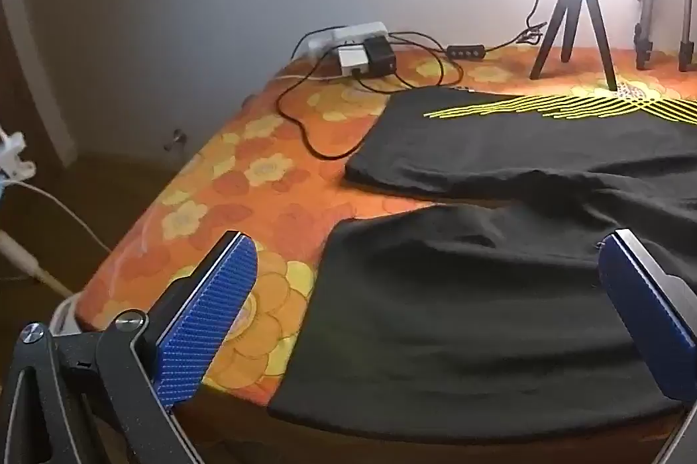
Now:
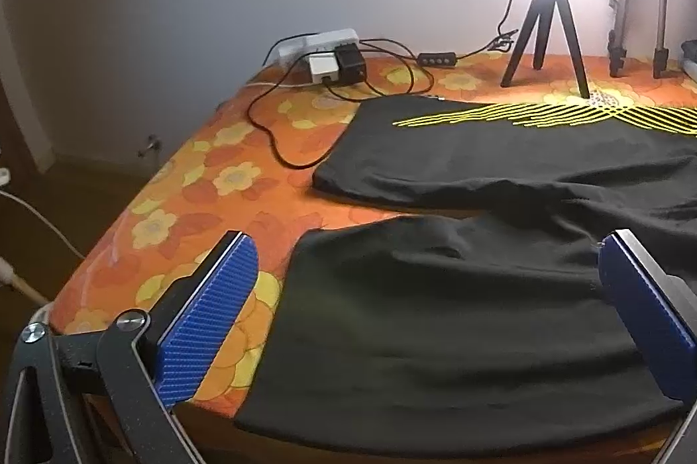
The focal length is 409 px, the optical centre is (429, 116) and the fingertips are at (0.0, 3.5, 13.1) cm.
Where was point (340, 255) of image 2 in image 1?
[374, 244]
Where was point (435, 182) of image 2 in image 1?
[467, 172]
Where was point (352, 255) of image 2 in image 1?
[385, 244]
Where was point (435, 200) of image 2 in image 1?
[467, 190]
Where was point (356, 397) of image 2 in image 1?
[389, 384]
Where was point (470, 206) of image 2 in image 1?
[502, 196]
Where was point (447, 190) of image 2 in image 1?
[479, 180]
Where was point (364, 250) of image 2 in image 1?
[398, 239]
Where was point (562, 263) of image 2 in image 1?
[592, 251]
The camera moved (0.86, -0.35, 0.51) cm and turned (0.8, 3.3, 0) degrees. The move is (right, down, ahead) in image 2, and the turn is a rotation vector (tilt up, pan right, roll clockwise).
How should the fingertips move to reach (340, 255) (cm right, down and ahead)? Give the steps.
Same point in image 1: (374, 244)
Lens distortion: small
With the camera's turn undone = (374, 244) rotated by (-0.8, -3.3, 0) degrees = (349, 252)
Disparity in x = 349 - 340 = 9 px, too small to triangulate
Depth ≈ 31.4 cm
Right of the camera ≈ -7.3 cm
Down from the camera ≈ 11.3 cm
From the fingertips = (right, down, depth) - fingertips = (-7.3, 11.3, 31.4) - (0.0, 3.5, 13.1) = (-7.3, 7.8, 18.3) cm
If I closed now, would that point be between the fingertips? no
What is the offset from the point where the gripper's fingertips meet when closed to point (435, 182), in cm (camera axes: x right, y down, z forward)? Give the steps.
Same point in image 1: (467, 172)
Lens distortion: small
With the camera's turn undone = (467, 172) rotated by (-0.8, -3.3, 0) degrees = (443, 178)
Disparity in x = 443 - 435 = 8 px, too small to triangulate
Depth ≈ 38.6 cm
Right of the camera = (x - centre x) · depth / focal length = (435 - 429) · 38.6 / 409 = 0.6 cm
Down from the camera = (y - centre y) · depth / focal length = (182 - 116) · 38.6 / 409 = 6.2 cm
From the fingertips = (right, down, depth) - fingertips = (0.6, 6.2, 38.6) - (0.0, 3.5, 13.1) = (0.6, 2.7, 25.5) cm
If I closed now, would that point be between the fingertips? no
